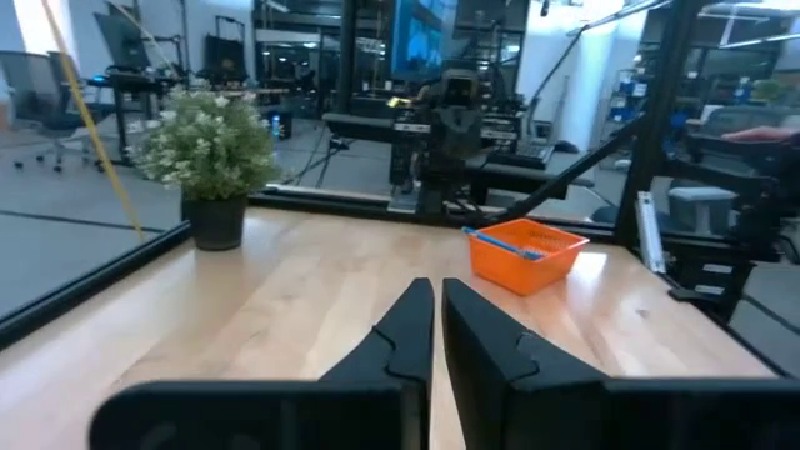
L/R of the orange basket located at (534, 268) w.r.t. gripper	right
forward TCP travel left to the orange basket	36.8 centimetres
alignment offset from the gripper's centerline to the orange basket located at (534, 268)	right: 15.4 centimetres, down: 16.6 centimetres
